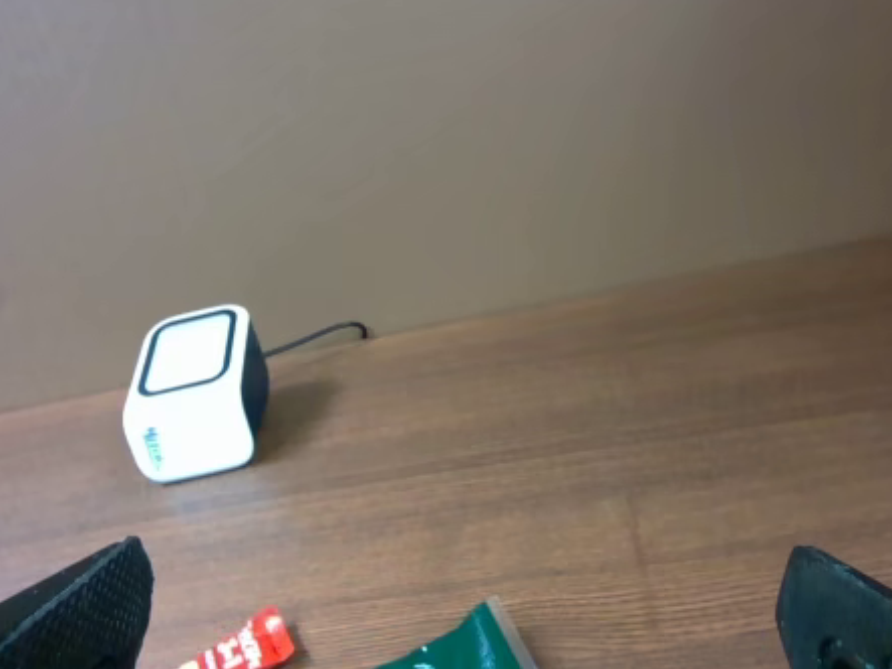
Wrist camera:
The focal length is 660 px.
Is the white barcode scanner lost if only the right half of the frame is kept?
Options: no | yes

yes

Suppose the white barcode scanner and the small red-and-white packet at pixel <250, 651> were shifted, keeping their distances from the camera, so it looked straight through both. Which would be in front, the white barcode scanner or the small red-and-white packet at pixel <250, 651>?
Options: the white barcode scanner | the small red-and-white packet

the small red-and-white packet

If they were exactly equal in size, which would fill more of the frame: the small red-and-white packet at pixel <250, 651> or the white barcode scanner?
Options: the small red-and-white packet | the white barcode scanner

the small red-and-white packet

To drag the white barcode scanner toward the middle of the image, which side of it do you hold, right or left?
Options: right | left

right

